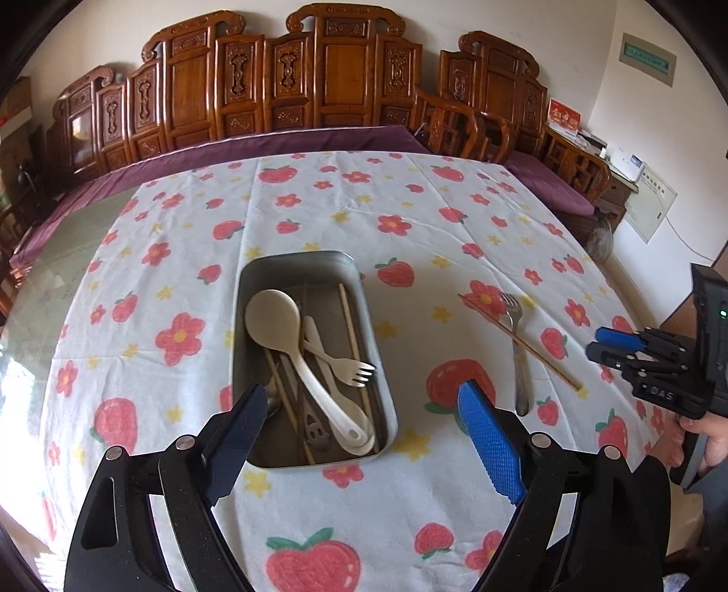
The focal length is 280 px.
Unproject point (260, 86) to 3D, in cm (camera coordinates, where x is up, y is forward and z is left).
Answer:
(95.9, 85.4, 44.4)

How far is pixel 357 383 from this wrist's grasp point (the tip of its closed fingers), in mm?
113

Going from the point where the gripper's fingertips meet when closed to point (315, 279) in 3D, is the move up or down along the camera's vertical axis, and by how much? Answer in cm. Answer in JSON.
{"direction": "up", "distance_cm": 7.0}

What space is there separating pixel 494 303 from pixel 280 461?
0.317 metres

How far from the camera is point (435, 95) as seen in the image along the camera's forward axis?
935 mm

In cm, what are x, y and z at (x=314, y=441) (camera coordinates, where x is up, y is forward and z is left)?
(-11.6, 22.5, 4.3)

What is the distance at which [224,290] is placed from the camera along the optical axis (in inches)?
12.57

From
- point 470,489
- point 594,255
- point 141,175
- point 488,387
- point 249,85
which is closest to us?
point 470,489

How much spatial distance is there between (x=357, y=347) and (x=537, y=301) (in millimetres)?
279

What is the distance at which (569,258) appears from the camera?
443 millimetres

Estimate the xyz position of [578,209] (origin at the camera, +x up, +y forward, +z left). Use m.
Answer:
(0.431, 0.880, -0.919)

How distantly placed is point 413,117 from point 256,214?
41.35 inches

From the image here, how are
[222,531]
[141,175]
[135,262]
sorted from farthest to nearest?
[141,175] > [135,262] > [222,531]

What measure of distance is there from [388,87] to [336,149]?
1.628ft

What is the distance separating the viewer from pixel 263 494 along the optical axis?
0.192 m

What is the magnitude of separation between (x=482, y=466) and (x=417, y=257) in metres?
0.281

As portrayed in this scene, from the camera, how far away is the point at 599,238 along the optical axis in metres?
1.260

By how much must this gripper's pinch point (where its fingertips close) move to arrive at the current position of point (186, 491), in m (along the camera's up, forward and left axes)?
(-0.012, -0.081, 0.045)

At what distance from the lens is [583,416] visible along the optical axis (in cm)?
25.1

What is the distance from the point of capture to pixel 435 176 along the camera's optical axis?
560 millimetres

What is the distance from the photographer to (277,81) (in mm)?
862

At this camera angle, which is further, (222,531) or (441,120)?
(441,120)

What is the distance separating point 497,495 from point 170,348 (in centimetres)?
37.9

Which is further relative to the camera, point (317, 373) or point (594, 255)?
point (594, 255)

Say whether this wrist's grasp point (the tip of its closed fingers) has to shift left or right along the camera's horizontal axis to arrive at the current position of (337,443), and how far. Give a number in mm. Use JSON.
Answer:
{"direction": "left", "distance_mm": 23}

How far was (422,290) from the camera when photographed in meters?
0.347
